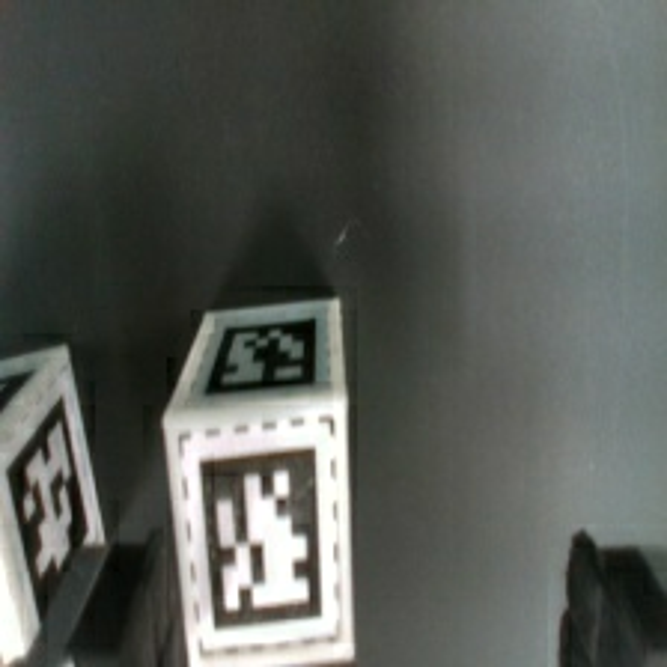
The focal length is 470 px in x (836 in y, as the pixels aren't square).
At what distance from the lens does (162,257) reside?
0.104m

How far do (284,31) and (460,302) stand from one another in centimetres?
5.1

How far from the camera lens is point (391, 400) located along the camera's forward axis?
113mm

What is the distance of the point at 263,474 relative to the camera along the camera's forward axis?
3.22 inches

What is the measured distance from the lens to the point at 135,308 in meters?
0.106

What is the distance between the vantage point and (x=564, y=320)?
11.1 centimetres

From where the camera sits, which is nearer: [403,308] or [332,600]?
[332,600]

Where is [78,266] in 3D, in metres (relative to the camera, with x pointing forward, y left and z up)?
(0.104, 0.057, 0.008)

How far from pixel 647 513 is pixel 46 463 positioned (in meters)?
0.143

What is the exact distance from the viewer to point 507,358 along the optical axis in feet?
0.368

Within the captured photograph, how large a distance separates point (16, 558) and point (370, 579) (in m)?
0.077

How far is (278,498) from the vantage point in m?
0.083

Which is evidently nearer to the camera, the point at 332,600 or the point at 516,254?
the point at 332,600

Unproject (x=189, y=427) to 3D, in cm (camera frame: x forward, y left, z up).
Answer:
(7.9, 2.5, -0.9)

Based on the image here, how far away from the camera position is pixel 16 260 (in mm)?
103

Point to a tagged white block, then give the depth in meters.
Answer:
[263, 492], 0.082 meters

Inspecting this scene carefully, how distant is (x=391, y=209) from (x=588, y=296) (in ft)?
0.157
